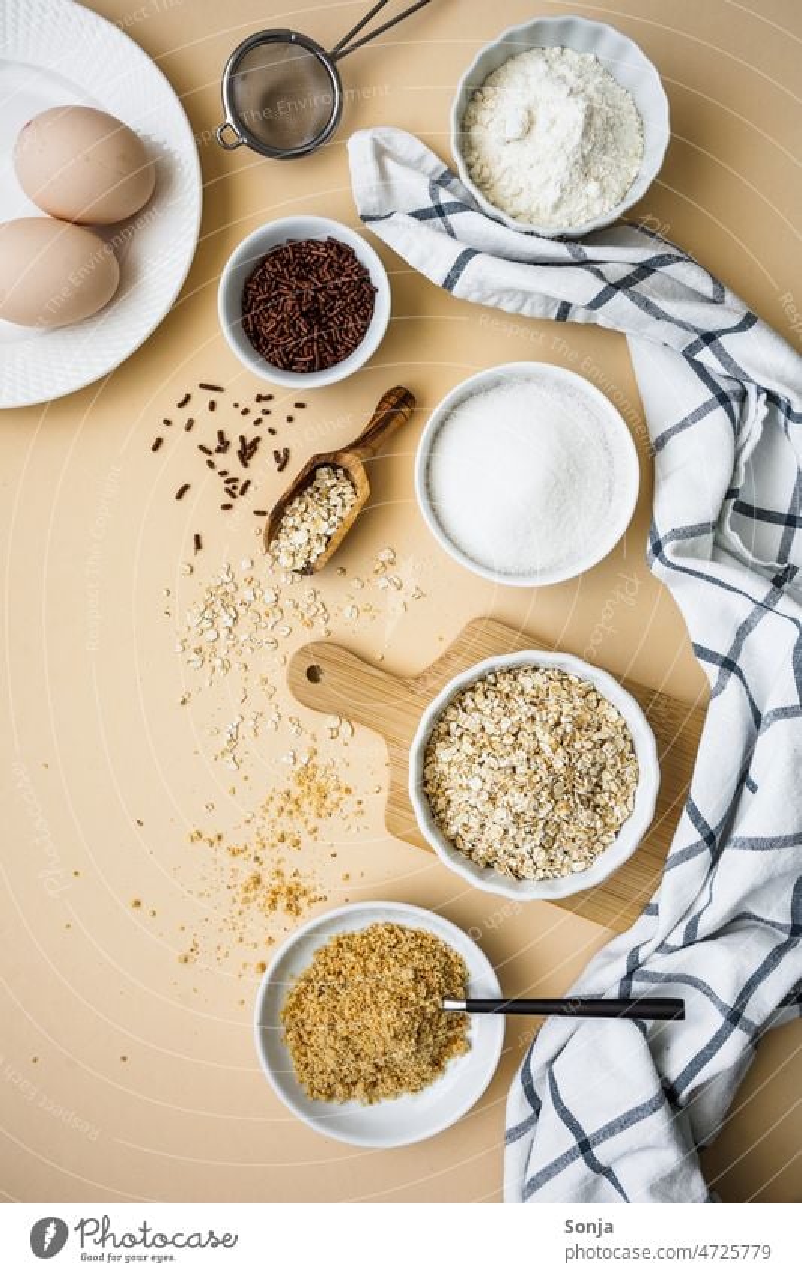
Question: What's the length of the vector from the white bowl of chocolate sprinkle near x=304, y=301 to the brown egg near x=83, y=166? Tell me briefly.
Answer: It's about 10.3 cm.

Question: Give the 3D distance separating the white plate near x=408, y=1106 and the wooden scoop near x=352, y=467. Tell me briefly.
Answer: About 27.0 cm, straight-line.

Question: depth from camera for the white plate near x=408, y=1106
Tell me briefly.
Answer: Roughly 59.9 cm from the viewpoint.

